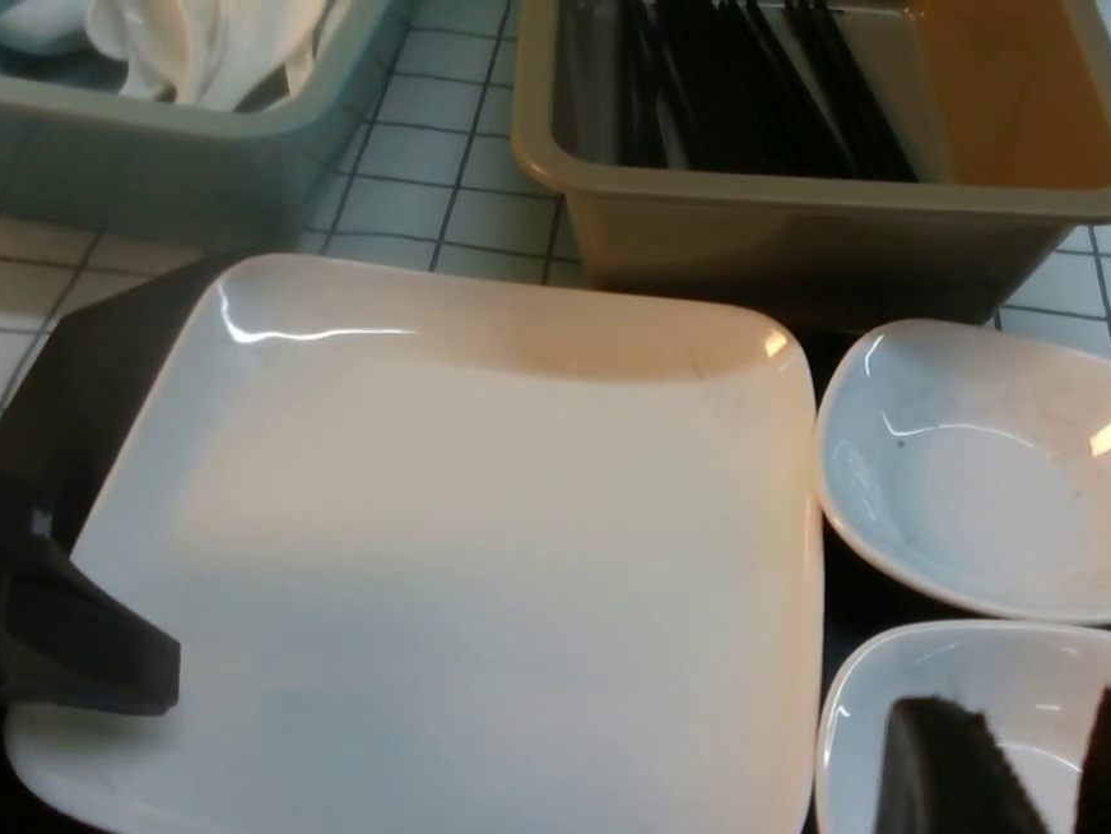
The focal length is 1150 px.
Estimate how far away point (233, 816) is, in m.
0.34
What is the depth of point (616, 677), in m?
0.37
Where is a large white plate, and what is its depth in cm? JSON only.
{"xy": [454, 520], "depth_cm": 40.6}
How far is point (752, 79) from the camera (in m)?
0.58
